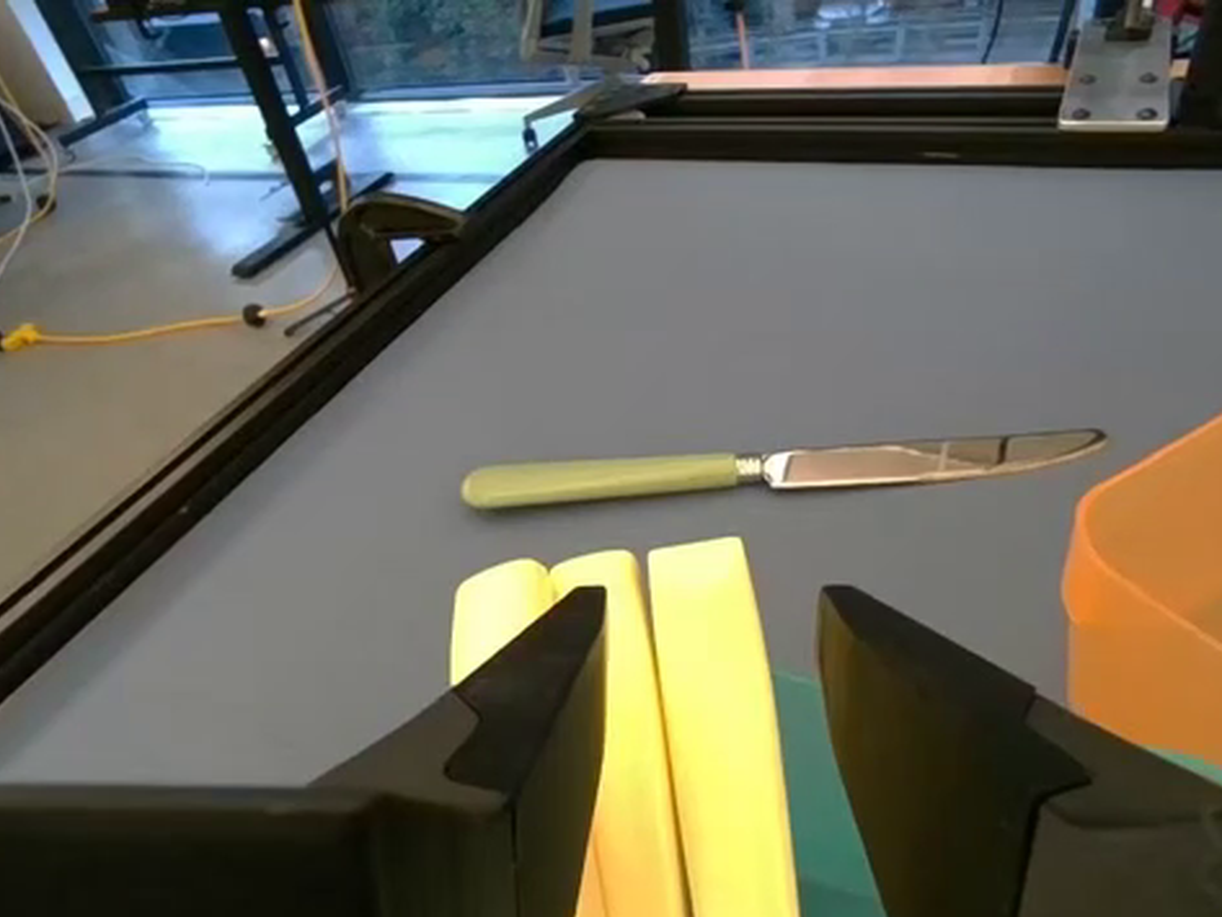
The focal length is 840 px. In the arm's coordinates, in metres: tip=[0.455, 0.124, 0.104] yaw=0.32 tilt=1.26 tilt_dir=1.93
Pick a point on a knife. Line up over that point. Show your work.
Knife: at (977, 455)
Going straight down, the gripper lands at: (728, 762)
Gap right in the picture ≈ 0.091 m
Gap up in the picture ≈ 0.148 m
Picture right, in the arm's axes = (cos(yaw), sin(yaw)) = (cos(0.32), sin(0.32)) = (0.949, 0.315)
Picture up, in the arm's axes = (-sin(yaw), cos(yaw)) = (-0.315, 0.949)
Move = gap right × picture right + gap up × picture up = 0.091 × (0.949, 0.315) + 0.148 × (-0.315, 0.949) = (0.040, 0.169) m
New position = tip + move = (0.455, 0.124) + (0.040, 0.169) = (0.495, 0.293) m
Distance to move = √(0.040² + 0.169²) = 0.174 m
Lined up before moving (within 0.02 m)? 0.174 ≥ 0.02, so no
